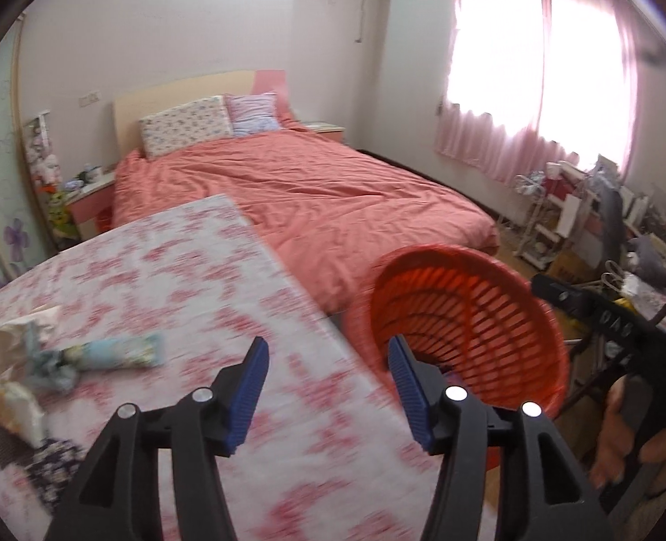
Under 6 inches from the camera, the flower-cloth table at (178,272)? no
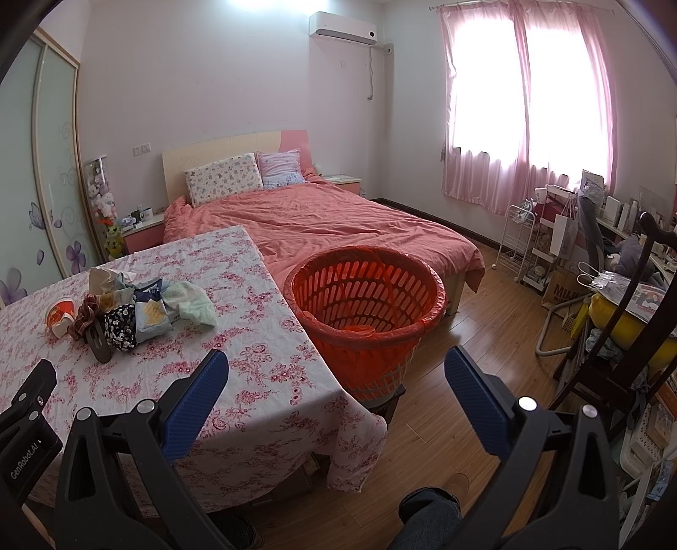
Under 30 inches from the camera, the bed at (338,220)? no
